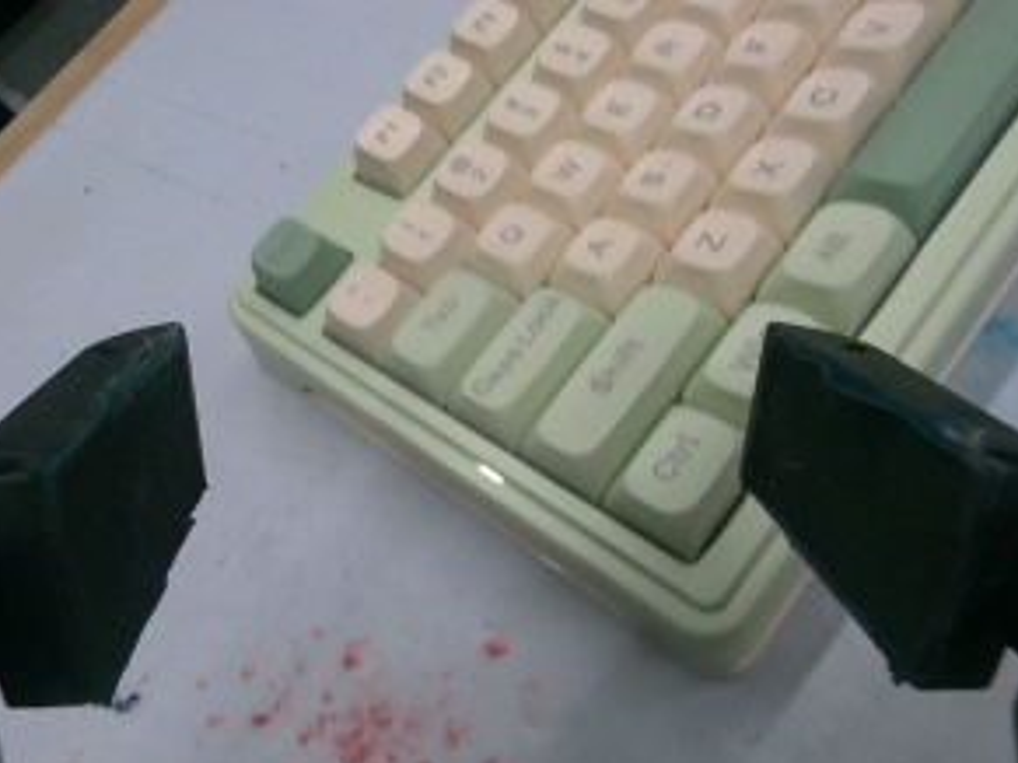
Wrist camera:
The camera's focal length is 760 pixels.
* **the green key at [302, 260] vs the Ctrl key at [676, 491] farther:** the green key
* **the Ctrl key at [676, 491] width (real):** 0.016 m
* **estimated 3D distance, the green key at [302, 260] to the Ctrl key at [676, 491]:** 0.099 m
